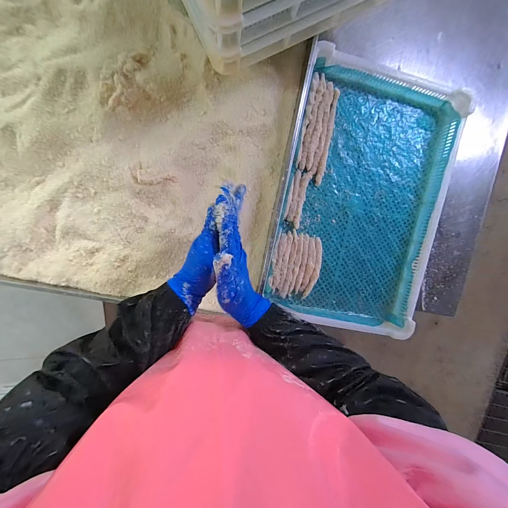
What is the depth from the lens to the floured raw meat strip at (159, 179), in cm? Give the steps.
Edges: (134, 174), (176, 182)
Physical size parallel to the image plane: about 8.8 cm
Size in pixels = sqrt((176 - 134)^2 + (182 - 174)^2) = 43 px
Focal length: about 240 px
Distance from the camera = focal length * physical size / size in pixels = 240 * 8.8 / 43 = 49.1 cm
